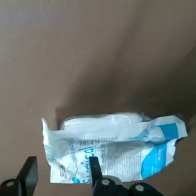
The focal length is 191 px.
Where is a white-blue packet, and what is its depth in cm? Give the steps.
Location: (113, 147)
Endpoints: (45, 153), (175, 143)
Span in the image = sqrt((175 - 45)^2 + (153 - 143)^2) = 130 px
True span: about 10.8 cm
Depth = focal length * true span / span in the image = 191 * 10.8 / 130 = 15.9 cm
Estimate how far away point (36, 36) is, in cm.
10.4
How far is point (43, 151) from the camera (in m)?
0.187
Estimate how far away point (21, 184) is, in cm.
11.1
